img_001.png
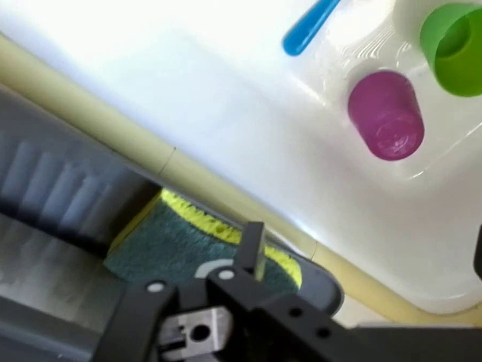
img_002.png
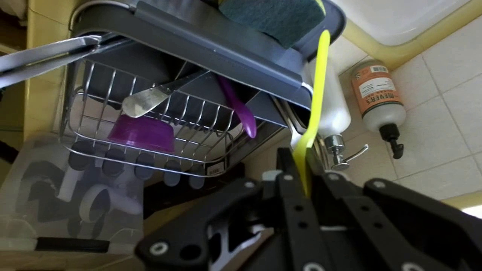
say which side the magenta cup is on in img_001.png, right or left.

right

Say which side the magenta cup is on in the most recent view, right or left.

left

